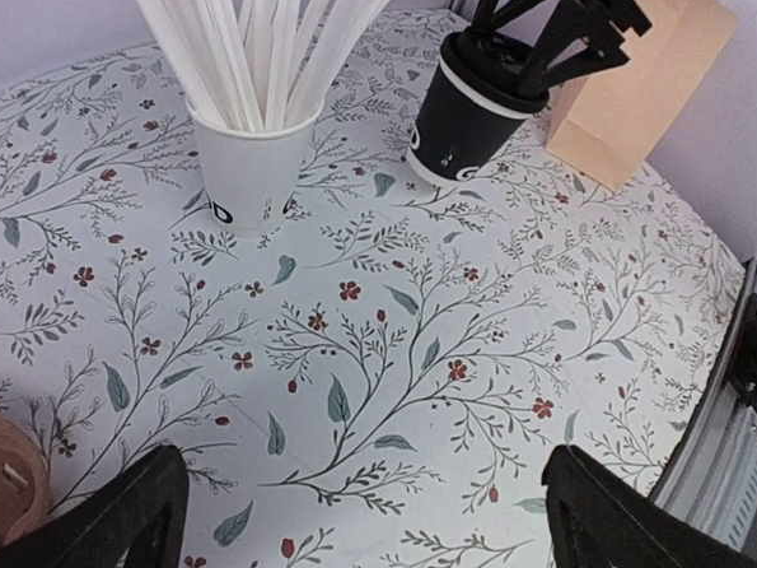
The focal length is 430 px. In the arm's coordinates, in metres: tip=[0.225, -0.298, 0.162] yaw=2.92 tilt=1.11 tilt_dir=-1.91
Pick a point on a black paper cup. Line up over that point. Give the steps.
Black paper cup: pixel (466, 121)
Going straight down, the gripper lands at: (301, 512)
Offset right in the image ≈ 0.085 m
Offset up in the image ≈ 0.237 m
Image right, in the arm's axes = (cos(yaw), sin(yaw)) = (cos(2.92), sin(2.92)) = (-0.976, 0.220)
Image up, in the arm's axes = (-sin(yaw), cos(yaw)) = (-0.220, -0.976)
Move = offset right × image right + offset up × image up = 0.085 × (-0.976, 0.220) + 0.237 × (-0.220, -0.976) = (-0.135, -0.213) m
New position = tip + move = (0.225, -0.298) + (-0.135, -0.213) = (0.090, -0.511) m
Distance to move = √((-0.135)² + (-0.213)²) = 0.252 m
Already lined up (within 0.02 m)? 0.252 ≥ 0.02, so no
